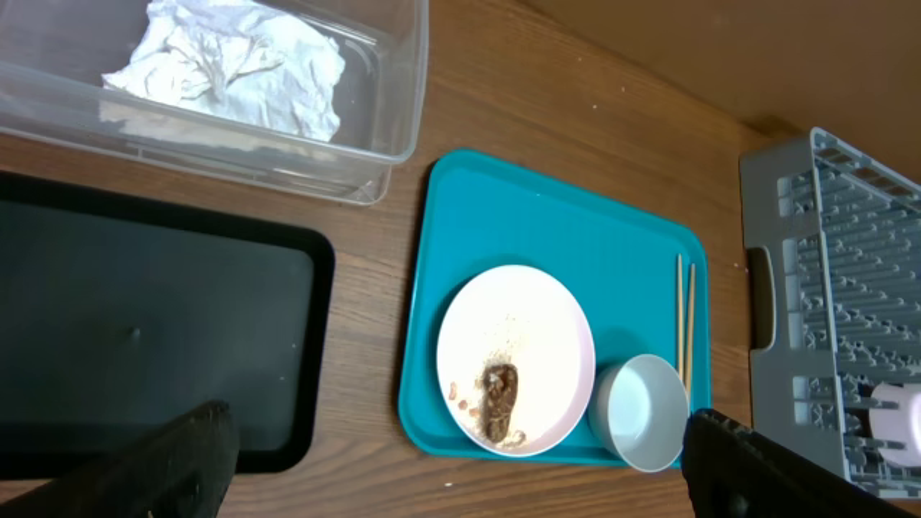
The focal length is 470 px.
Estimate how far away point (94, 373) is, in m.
0.328
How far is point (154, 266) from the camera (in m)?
0.358
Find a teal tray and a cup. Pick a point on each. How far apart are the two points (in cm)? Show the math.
Teal tray: at (507, 216), depth ≈ 51.7 cm
Cup: at (638, 407), depth ≈ 53.6 cm
Offset in the image plane ≈ 26.6 cm
Depth offset = 53.6 − 51.7 = 1.9 cm
Distance = √(offset in the image plane² + depth offset²) = √(26.6² + 1.9²) = 26.7 cm
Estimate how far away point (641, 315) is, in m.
0.579
